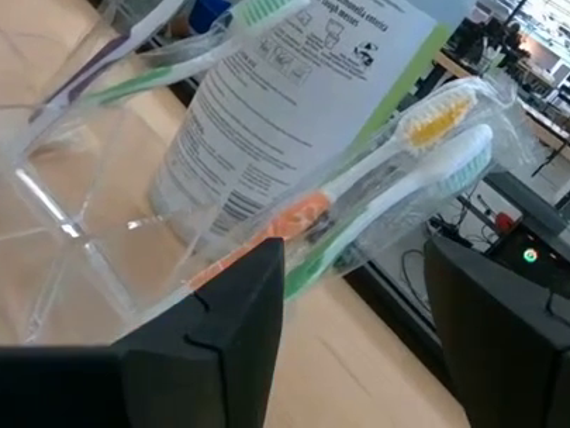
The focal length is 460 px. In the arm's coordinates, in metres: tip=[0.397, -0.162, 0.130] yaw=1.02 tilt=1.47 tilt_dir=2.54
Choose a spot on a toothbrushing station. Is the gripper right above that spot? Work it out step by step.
Toothbrushing station: at (13, 196)
Spot straight below the gripper: below the image
Offset right in the image: about -0.125 m
Offset up in the image: about 0.119 m
Image right, in the arm's axes = (cos(yaw), sin(yaw)) = (cos(1.02), sin(1.02)) = (0.523, 0.852)
Image up, in the arm's axes = (-sin(yaw), cos(yaw)) = (-0.852, 0.523)
Move = offset right * image right + offset up * image up = -0.125 * (0.523, 0.852) + 0.119 * (-0.852, 0.523) = (-0.167, -0.044) m
New position = tip + move = (0.397, -0.162) + (-0.167, -0.044) = (0.230, -0.206) m
Distance to move = sqrt((-0.167)^2 + (-0.044)^2) = 0.173 m
Lined up (within 0.02 m)? 0.173 >= 0.02, so no
